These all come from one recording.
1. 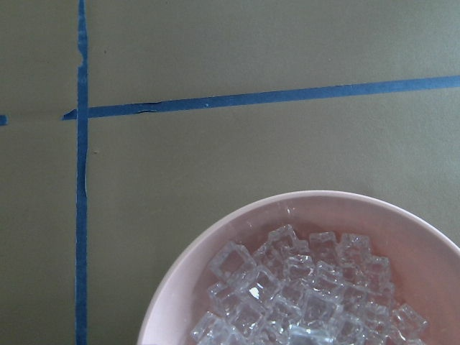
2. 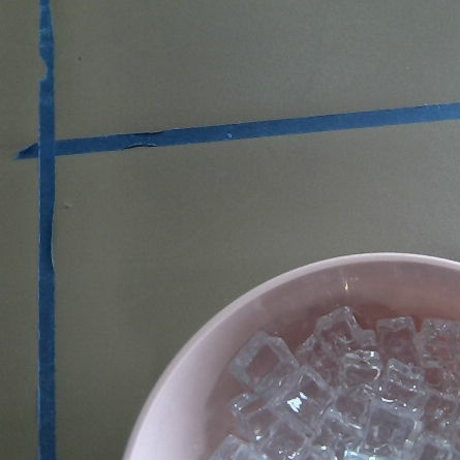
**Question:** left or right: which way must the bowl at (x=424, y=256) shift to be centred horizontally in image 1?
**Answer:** left

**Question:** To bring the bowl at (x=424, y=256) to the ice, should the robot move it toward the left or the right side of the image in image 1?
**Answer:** left

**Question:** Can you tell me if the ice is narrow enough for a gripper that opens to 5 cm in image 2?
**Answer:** yep

